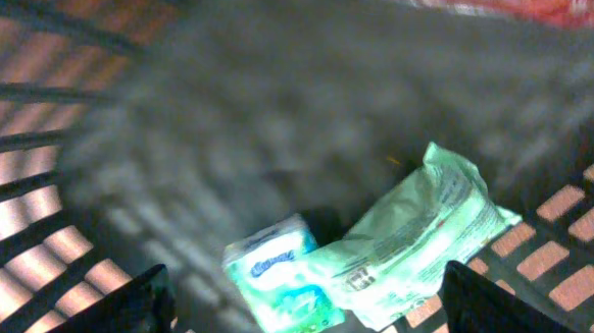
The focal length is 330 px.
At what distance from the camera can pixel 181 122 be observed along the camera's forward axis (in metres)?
0.210

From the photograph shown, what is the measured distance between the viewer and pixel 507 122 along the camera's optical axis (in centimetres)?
21.6

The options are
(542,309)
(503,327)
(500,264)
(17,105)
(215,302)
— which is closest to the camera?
(503,327)

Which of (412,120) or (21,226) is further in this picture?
(412,120)

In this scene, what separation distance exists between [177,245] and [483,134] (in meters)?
0.221

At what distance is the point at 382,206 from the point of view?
208 mm

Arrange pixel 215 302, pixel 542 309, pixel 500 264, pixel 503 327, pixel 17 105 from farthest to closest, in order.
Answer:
pixel 215 302 > pixel 500 264 > pixel 542 309 > pixel 17 105 > pixel 503 327

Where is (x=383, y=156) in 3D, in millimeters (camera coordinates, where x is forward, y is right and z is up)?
(220, 58, 7)

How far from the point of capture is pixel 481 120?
21.6 centimetres

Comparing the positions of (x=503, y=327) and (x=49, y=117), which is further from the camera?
(x=49, y=117)

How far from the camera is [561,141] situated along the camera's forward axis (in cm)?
22.0

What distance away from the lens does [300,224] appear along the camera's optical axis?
0.212 meters

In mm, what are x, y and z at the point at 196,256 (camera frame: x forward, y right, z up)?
(230, -69, -62)

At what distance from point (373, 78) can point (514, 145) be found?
110mm

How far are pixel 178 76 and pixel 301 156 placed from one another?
0.297 ft

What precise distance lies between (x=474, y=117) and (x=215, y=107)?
6.64 inches

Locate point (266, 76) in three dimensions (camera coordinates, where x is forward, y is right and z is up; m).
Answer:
(0.206, -0.019, 0.056)

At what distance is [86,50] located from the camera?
149 mm

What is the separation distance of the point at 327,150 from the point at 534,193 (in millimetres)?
146

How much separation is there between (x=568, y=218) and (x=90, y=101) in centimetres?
28.8

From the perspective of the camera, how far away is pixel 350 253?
0.190 meters

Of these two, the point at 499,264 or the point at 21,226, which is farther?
the point at 499,264

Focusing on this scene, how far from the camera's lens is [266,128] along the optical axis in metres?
0.214
